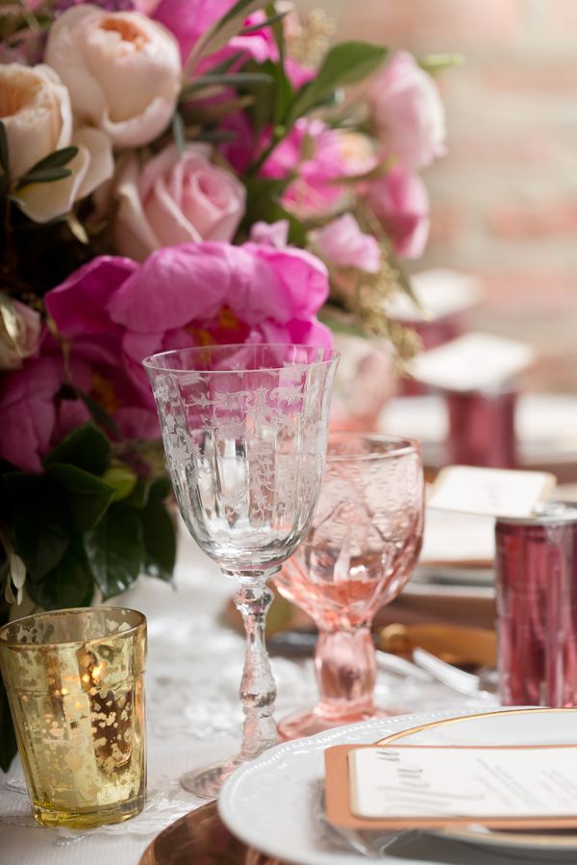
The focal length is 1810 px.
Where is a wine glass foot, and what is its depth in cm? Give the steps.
Pixel: (328, 721)
Endpoints: (279, 729), (407, 709)
Apparent size = √((407 - 279)² + (729 - 709)²) = 130 px
Real size ≈ 6.1 cm
Depth = focal length × real size / apparent size = 1810 × 6.1 / 130 = 84.9 cm
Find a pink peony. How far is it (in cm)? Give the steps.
Pixel: (179, 313)
Endpoints: (69, 346), (325, 273)
Apparent size = √((325 - 69)² + (346 - 273)²) = 266 px
Real size ≈ 12.7 cm
Depth = focal length × real size / apparent size = 1810 × 12.7 / 266 = 86.4 cm
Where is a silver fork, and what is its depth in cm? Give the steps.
Pixel: (451, 675)
Endpoints: (413, 654), (491, 695)
Apparent size = √((491 - 413)² + (695 - 654)²) = 88 px
Real size ≈ 4.5 cm
Depth = focal length × real size / apparent size = 1810 × 4.5 / 88 = 92.6 cm
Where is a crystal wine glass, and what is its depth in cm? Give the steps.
Pixel: (243, 486)
Endpoints: (216, 794), (243, 348)
Apparent size = √((243 - 216)² + (794 - 348)²) = 447 px
Real size ≈ 18.7 cm
Depth = focal length × real size / apparent size = 1810 × 18.7 / 447 = 75.7 cm
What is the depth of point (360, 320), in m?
1.046
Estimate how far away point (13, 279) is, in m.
0.902
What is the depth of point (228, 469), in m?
0.755
